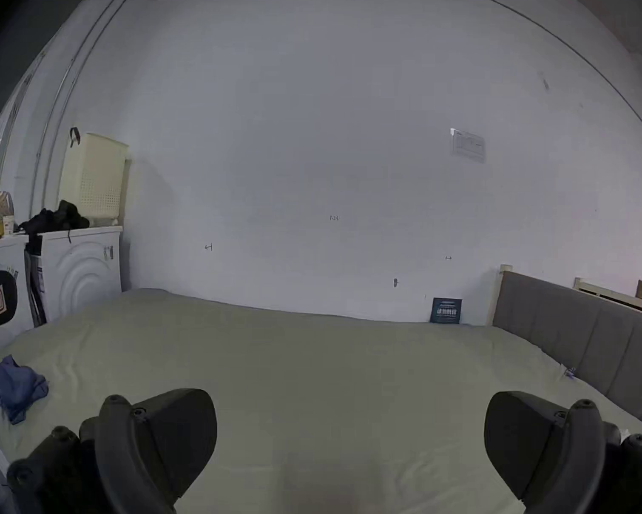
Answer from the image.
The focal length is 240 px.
| the surface at (542, 299) or the surface at (334, 288) nearer camera | The surface at (542, 299). |
| the surface at (433, 202) depth (from camera) | 43.3 in. |
| camera depth of the surface at (202, 302) | 44.9 in. |
| the surface at (491, 324) depth (from camera) | 41.1 in. |
| the surface at (448, 250) vs the surface at (211, 355) closest | The surface at (211, 355). |
| 3D dist the surface at (334, 288) to the surface at (211, 355) | 26.8 in. |
